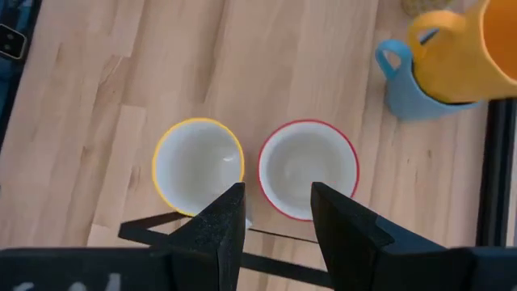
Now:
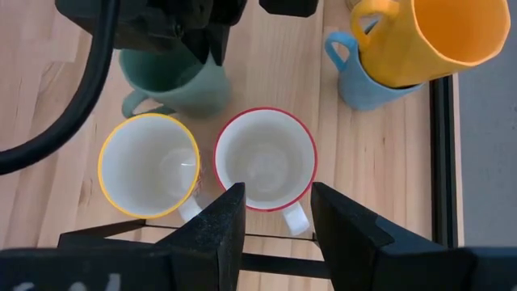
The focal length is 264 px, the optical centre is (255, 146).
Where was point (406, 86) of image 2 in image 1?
[461, 102]
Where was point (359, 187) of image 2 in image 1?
[397, 199]
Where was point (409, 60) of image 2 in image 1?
[469, 78]
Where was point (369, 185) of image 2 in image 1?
[409, 198]
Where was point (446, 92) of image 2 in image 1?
[508, 106]
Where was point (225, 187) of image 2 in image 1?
[266, 193]
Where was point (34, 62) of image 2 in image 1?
[97, 55]
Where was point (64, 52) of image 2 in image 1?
[122, 47]
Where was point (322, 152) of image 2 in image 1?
[362, 160]
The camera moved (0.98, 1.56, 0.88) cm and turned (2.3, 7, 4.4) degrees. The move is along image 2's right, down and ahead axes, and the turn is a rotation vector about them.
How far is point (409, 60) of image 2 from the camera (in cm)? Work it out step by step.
In image 1: (469, 78)
Lens distortion: small
Without the rotation = (469, 78) rotated by (-2.3, -7, -4.4) degrees = (414, 81)
Shift in y = 81 - 60 = 21 px
Pixels from centre = 81 - 146 = -65 px
Depth = (focal length * move down - pixels from centre * move ahead) / shift = (264 * 1.56 - (-65) * 0.88) / 21 = (411.84 - (-57.2)) / 21 = 469.04 / 21 = 22.3 cm
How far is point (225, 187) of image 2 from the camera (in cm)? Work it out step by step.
In image 1: (266, 193)
Lens distortion: small
Without the rotation = (266, 193) rotated by (-2.3, -7, -4.4) degrees = (238, 204)
Shift in y = 204 - 187 = 17 px
Pixels from centre = 204 - 146 = 58 px
Depth = (focal length * move down - pixels from centre * move ahead) / shift = (264 * 1.56 - 58 * 0.88) / 17 = (411.84 - 51.04) / 17 = 360.8 / 17 = 21.2 cm
